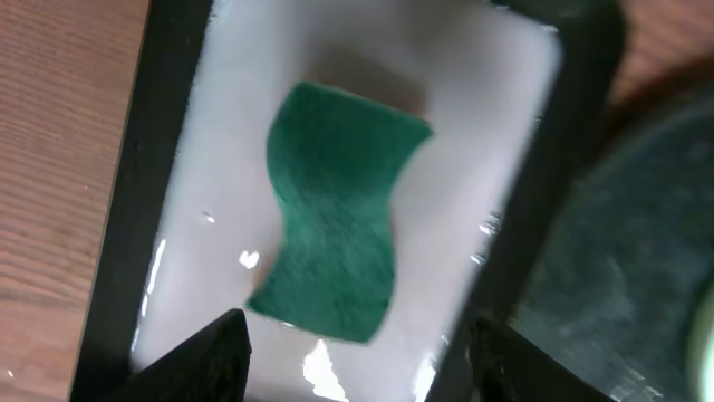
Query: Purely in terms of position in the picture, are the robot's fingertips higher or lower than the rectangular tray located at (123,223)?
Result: lower
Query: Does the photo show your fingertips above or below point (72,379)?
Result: above
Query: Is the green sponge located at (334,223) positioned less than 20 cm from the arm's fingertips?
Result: yes
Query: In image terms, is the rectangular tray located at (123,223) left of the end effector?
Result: yes
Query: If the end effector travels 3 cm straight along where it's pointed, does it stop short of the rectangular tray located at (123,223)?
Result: yes
